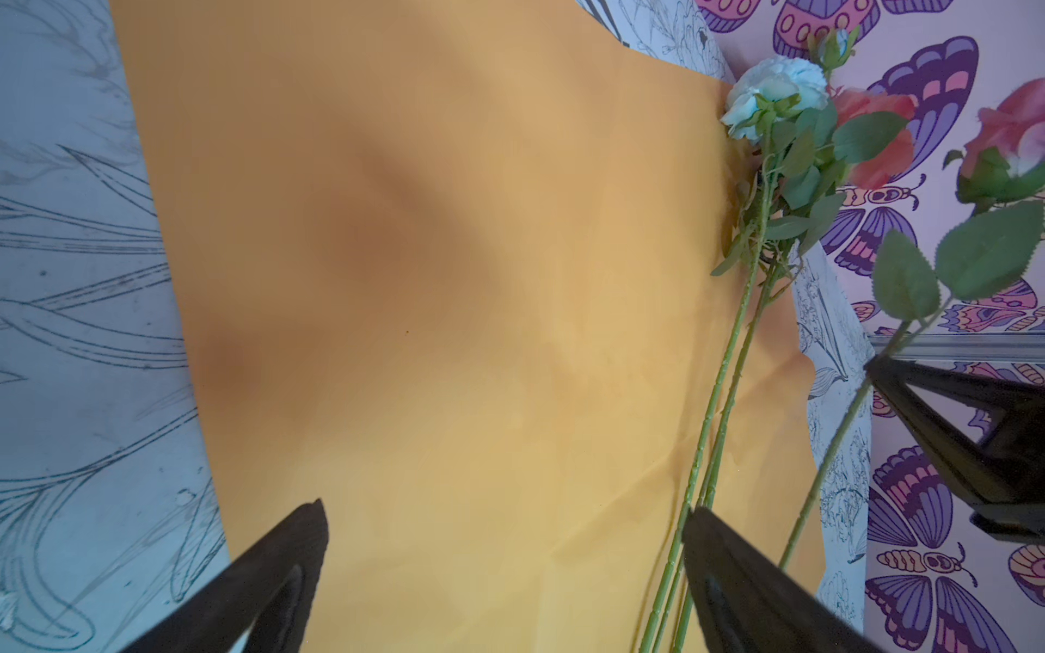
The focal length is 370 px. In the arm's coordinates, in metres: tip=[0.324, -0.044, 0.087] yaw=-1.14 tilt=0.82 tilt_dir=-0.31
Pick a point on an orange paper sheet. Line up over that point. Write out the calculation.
Orange paper sheet: at (441, 182)
Going straight down, the gripper lands at: (391, 463)
Error right in the picture ~ 0.020 m
Error up in the picture ~ 0.121 m
Picture right, in the arm's axes = (cos(yaw), sin(yaw)) = (cos(-1.14), sin(-1.14)) = (0.418, -0.909)
Picture up, in the arm's axes = (-sin(yaw), cos(yaw)) = (0.909, 0.418)
Move = error right * picture right + error up * picture up = 0.020 * (0.418, -0.909) + 0.121 * (0.909, 0.418) = (0.118, 0.032) m
Target = tip + move = (0.324, -0.044) + (0.118, 0.032) = (0.442, -0.012) m
Distance to move = sqrt(0.118**2 + 0.032**2) = 0.122 m
Lined up before moving (within 0.02 m)? 0.122 >= 0.02, so no
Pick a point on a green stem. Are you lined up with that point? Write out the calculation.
Green stem: at (658, 615)
Going straight down, the gripper lands at: (391, 463)
Error right in the picture ~ 0.188 m
Error up in the picture ~ -0.124 m
Picture right, in the arm's axes = (cos(yaw), sin(yaw)) = (cos(-1.14), sin(-1.14)) = (0.418, -0.909)
Picture up, in the arm's axes = (-sin(yaw), cos(yaw)) = (0.909, 0.418)
Move = error right * picture right + error up * picture up = 0.188 * (0.418, -0.909) + (-0.124) * (0.909, 0.418) = (-0.034, -0.223) m
Target = tip + move = (0.324, -0.044) + (-0.034, -0.223) = (0.290, -0.267) m
Distance to move = sqrt((-0.034)**2 + (-0.223)**2) = 0.226 m
Lined up (within 0.02 m)? 0.226 >= 0.02, so no
